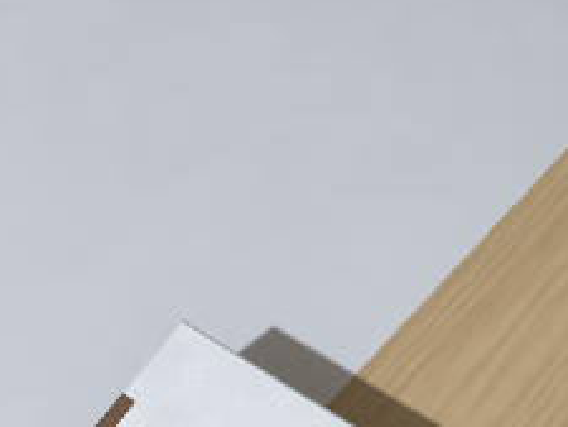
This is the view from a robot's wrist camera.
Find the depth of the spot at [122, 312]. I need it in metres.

0.267

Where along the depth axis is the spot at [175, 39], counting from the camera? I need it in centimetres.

33.1

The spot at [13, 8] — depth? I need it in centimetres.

34.8

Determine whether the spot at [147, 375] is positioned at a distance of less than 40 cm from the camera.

yes

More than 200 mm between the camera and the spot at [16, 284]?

yes

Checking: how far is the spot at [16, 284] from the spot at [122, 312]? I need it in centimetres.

3.9

